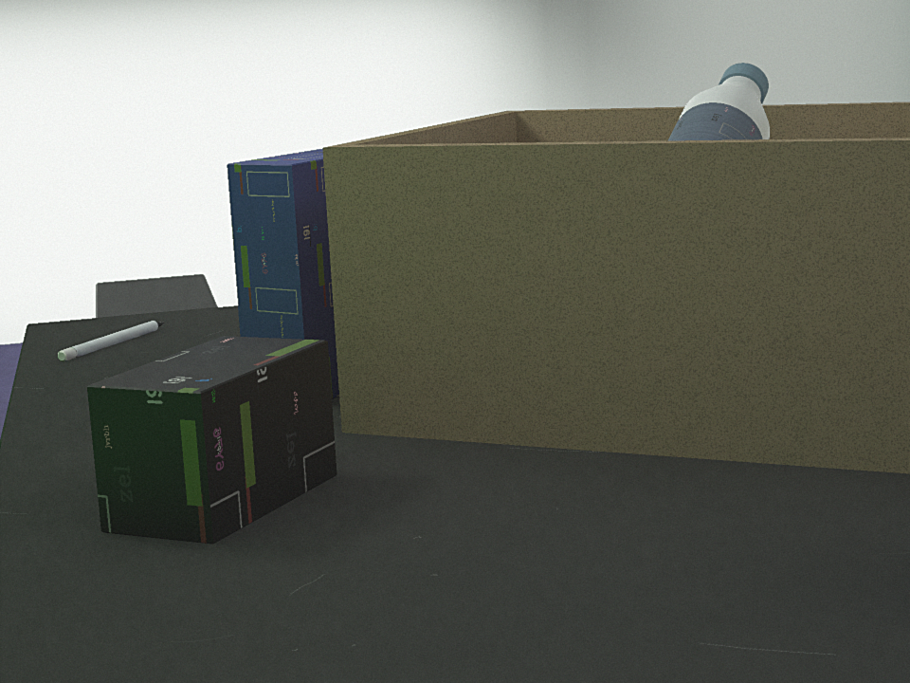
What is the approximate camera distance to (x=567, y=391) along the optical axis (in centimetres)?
93.8

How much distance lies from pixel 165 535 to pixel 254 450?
6.0cm

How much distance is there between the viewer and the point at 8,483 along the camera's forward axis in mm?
937

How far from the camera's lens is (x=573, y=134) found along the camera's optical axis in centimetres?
117.1

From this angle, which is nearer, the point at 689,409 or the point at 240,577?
the point at 240,577

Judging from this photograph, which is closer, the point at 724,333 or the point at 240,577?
the point at 240,577

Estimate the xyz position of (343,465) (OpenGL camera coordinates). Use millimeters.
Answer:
(-62, -69, -937)

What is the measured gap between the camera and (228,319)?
1401 mm

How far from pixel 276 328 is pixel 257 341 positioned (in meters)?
0.170

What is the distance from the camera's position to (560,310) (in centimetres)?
93.0

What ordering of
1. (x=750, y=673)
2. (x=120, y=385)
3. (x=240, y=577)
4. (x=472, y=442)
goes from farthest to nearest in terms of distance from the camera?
1. (x=472, y=442)
2. (x=120, y=385)
3. (x=240, y=577)
4. (x=750, y=673)

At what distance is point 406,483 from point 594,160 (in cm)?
19.9

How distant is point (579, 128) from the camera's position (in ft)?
3.832

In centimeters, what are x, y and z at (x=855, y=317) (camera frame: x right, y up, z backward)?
(20.4, 1.2, -85.9)

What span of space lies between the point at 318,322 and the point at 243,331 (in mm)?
54

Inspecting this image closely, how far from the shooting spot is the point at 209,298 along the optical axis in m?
2.858

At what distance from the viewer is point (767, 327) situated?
0.880 m
